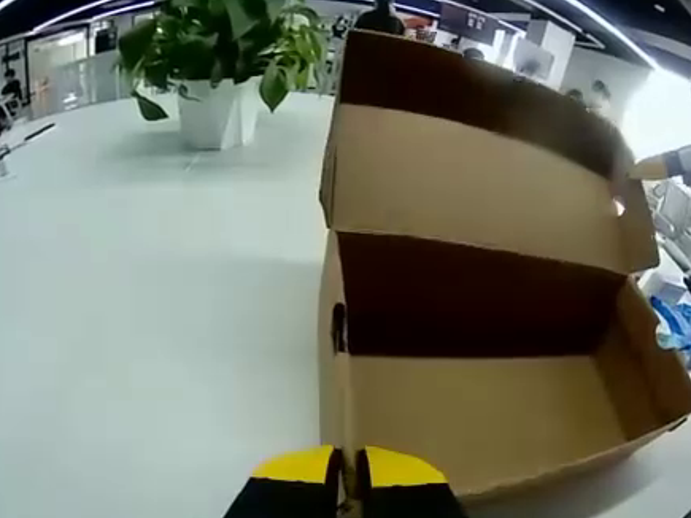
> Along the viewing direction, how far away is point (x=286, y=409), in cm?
20.3
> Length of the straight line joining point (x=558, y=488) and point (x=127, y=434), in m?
0.300
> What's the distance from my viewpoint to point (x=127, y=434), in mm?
162
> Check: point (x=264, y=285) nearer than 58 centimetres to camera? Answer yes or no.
Yes
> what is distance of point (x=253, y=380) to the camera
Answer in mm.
215
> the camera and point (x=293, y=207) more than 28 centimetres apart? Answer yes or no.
Yes
